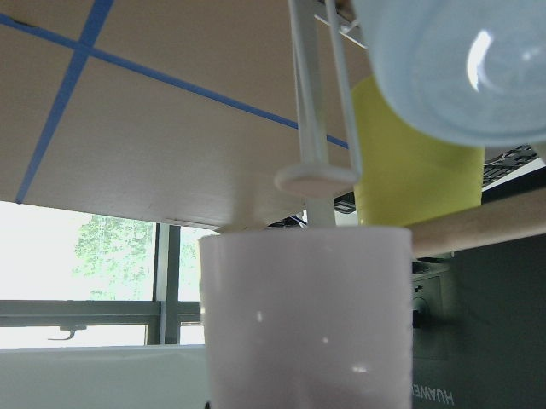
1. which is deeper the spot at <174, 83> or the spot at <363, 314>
The spot at <174, 83>.
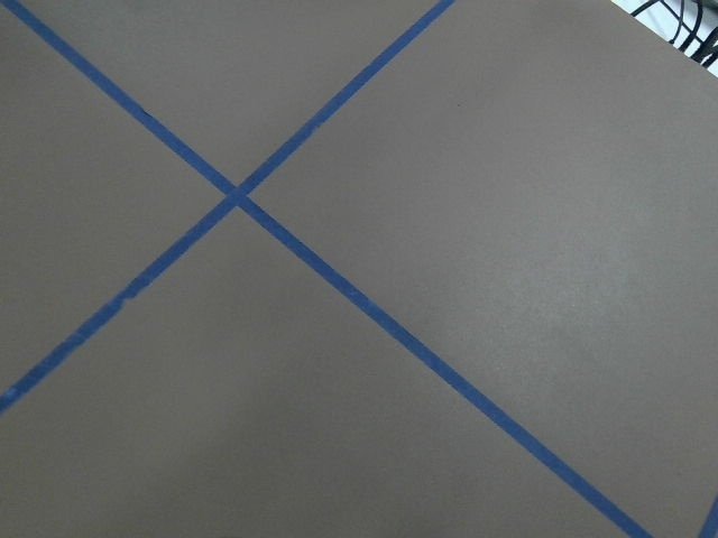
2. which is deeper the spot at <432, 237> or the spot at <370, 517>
The spot at <432, 237>.
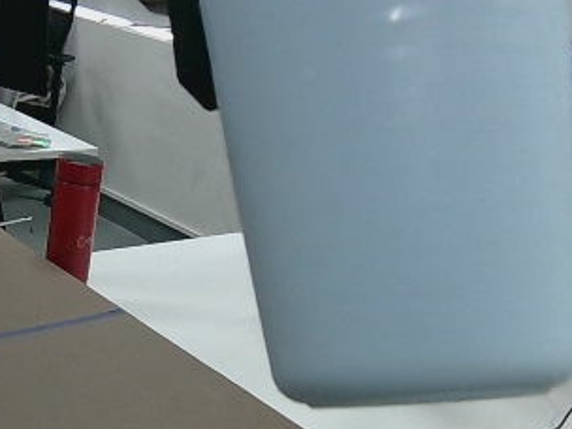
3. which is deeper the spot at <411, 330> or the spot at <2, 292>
The spot at <2, 292>.
